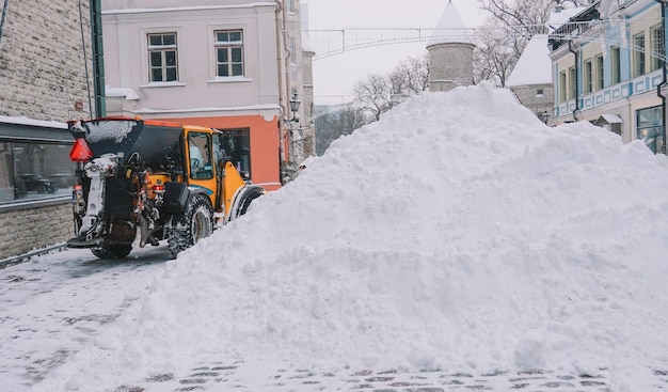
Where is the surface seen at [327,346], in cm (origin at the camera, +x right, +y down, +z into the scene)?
(-6, 125, 515)

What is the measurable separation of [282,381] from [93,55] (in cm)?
1211

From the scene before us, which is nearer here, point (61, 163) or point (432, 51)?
point (61, 163)

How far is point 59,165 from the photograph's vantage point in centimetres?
1271

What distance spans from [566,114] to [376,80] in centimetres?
4637

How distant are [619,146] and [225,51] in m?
16.3

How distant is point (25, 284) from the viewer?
9.01 m

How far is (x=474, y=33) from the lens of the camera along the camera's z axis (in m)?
35.6

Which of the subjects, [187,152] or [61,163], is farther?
[61,163]

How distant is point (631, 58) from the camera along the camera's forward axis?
2620 centimetres

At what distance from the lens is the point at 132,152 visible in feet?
32.7

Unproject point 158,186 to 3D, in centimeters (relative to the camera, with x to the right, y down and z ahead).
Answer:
(-281, -15, 991)

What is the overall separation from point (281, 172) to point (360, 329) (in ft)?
55.6

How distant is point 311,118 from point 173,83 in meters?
31.6

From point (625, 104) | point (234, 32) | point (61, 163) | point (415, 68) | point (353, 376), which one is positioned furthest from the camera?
point (415, 68)

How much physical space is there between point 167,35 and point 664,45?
18256 mm

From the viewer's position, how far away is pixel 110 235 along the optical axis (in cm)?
1021

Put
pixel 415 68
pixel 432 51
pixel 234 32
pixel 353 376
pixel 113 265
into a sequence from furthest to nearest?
1. pixel 415 68
2. pixel 432 51
3. pixel 234 32
4. pixel 113 265
5. pixel 353 376

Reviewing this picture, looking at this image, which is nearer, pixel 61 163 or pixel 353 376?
pixel 353 376

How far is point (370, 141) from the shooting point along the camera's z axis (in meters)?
8.49

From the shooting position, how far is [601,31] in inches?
1153

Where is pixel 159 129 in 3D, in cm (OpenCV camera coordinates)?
(-290, -110, 1029)

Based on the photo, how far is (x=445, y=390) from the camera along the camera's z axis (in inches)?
172
